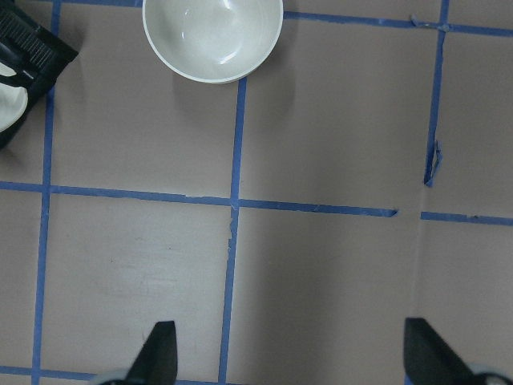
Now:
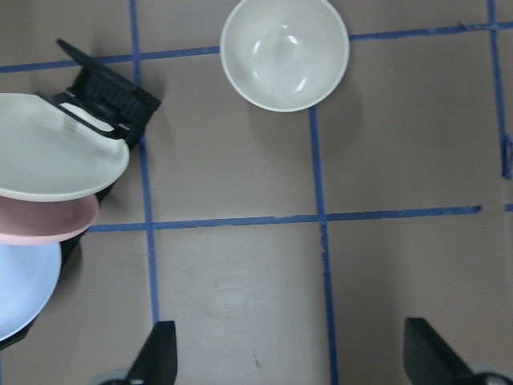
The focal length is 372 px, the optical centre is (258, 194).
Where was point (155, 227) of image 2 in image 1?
[53, 190]
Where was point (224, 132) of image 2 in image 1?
[142, 96]
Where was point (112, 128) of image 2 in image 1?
[14, 74]
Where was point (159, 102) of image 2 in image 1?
[75, 52]
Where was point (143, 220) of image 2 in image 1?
[41, 182]
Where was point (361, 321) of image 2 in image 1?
[261, 316]
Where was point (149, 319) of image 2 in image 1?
[34, 288]
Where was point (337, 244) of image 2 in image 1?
[246, 232]
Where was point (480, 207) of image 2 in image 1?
[397, 211]
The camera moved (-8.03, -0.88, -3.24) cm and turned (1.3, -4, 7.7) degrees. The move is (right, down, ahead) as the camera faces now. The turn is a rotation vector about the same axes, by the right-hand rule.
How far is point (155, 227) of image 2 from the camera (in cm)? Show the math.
Same point in image 1: (53, 190)
Lens distortion: small
With the camera's turn undone = (53, 190) rotated by (-1.3, 4, -7.7) degrees = (87, 223)
Shift in x = 87 - 155 = -68 px
Pixels from centre = 87 - 258 = -171 px
Depth = (focal length * move right - pixels from centre * move ahead) / shift = (372 * (-8.03) - (-171) * (-3.24)) / (-68) = (-2987.16 - 554.04) / (-68) = -3541.2 / (-68) = 52.1 cm
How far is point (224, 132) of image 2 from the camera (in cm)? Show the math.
Same point in image 1: (142, 96)
Lens distortion: small
With the camera's turn undone = (142, 96) rotated by (-1.3, 4, -7.7) degrees = (159, 121)
Shift in x = 159 - 224 = -65 px
Pixels from centre = 159 - 258 = -99 px
Depth = (focal length * move right - pixels from centre * move ahead) / shift = (372 * (-8.03) - (-99) * (-3.24)) / (-65) = (-2987.16 - 320.76) / (-65) = -3307.92 / (-65) = 50.9 cm
